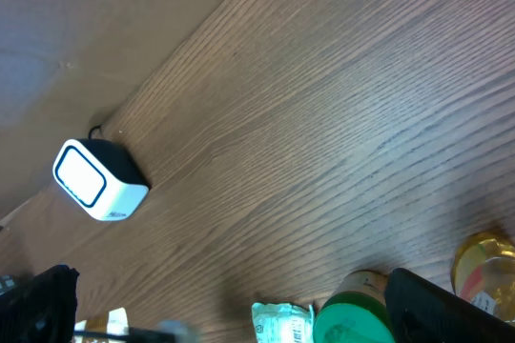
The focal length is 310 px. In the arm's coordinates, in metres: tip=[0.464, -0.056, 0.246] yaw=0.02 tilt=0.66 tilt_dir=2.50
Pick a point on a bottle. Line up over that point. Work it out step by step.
Bottle: pixel (496, 282)
Going straight down, the gripper lands at: (372, 197)
Offset right in the image ≈ 0.087 m
Offset up in the image ≈ -0.042 m
Image right, in the arm's axes = (cos(yaw), sin(yaw)) = (cos(0.02), sin(0.02)) = (1.000, 0.020)
Image up, in the arm's axes = (-sin(yaw), cos(yaw)) = (-0.020, 1.000)
Move = offset right · image right + offset up · image up = 0.087 · (1.000, 0.020) + (-0.042) · (-0.020, 1.000) = (0.088, -0.040) m
New position = tip + move = (0.464, -0.056) + (0.088, -0.040) = (0.552, -0.096) m
Length of the move = √(0.088² + (-0.040)²) = 0.097 m
Lined up before moving (within 0.02 m)? 0.097 ≥ 0.02, so no
